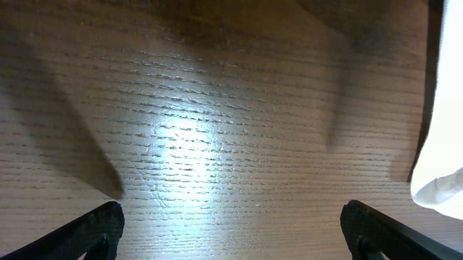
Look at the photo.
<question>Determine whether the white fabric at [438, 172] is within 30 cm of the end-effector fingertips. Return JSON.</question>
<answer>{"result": true}</answer>
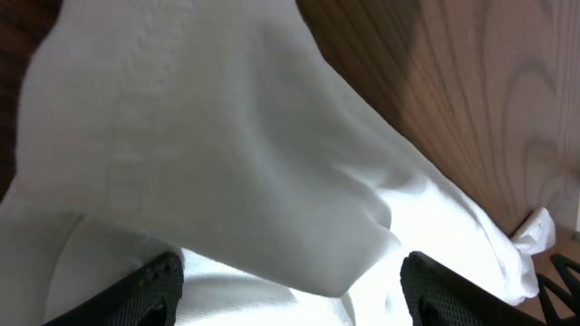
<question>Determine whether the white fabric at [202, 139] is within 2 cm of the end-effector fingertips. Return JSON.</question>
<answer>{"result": false}</answer>
